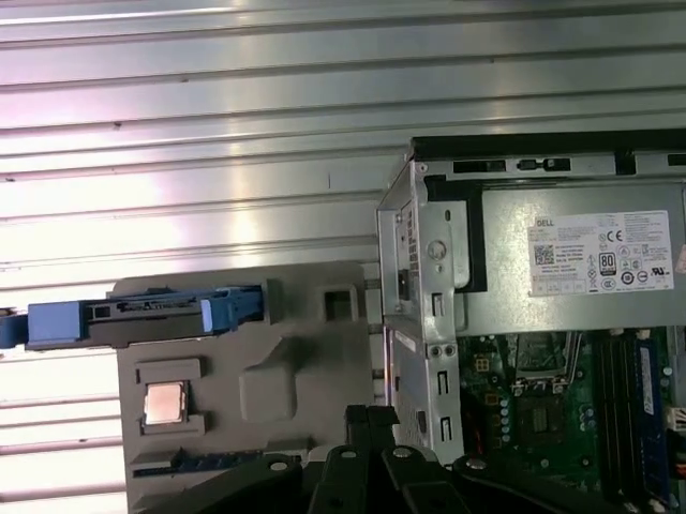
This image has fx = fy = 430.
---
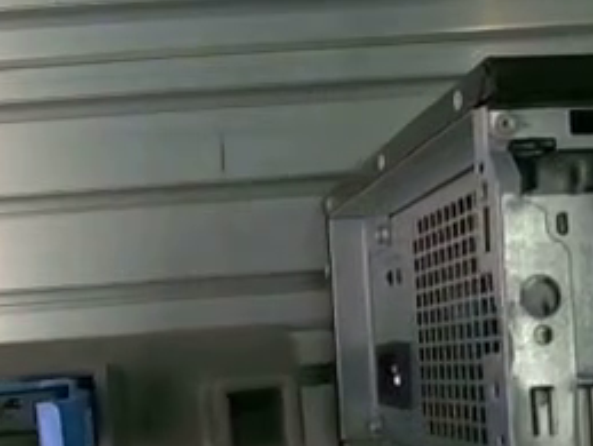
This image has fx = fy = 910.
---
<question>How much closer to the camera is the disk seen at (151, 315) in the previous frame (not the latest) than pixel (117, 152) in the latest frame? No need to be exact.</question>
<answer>16 centimetres.</answer>
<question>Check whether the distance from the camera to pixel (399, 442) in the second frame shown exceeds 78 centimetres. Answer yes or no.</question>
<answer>No.</answer>
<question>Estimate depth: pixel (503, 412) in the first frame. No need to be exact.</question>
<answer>Approx. 35 centimetres.</answer>
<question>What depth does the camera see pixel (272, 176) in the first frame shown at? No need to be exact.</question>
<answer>Approx. 38 centimetres.</answer>
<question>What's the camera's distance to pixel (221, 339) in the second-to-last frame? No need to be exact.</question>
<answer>Approx. 37 centimetres.</answer>
